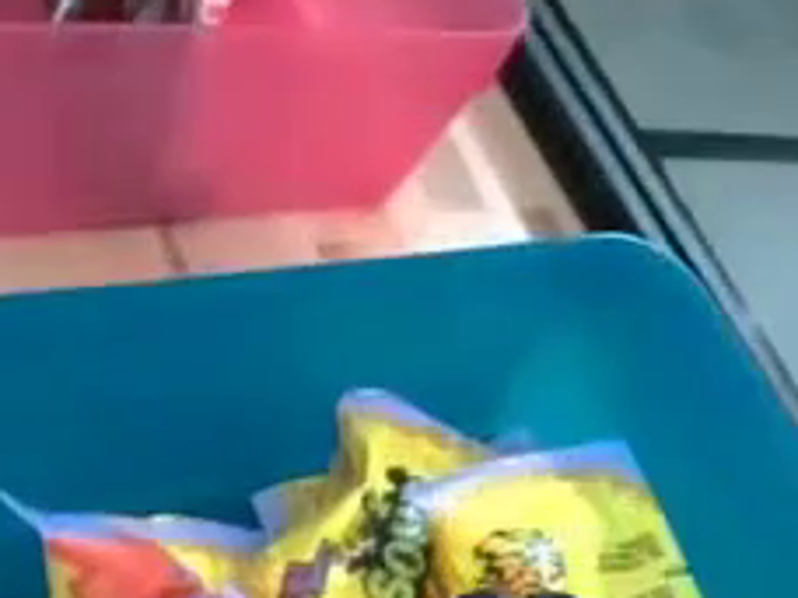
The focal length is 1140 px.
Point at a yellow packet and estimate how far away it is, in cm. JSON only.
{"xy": [344, 589], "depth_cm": 21.8}
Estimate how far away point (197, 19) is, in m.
0.291
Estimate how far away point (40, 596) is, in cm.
22.7
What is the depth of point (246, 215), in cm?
30.8
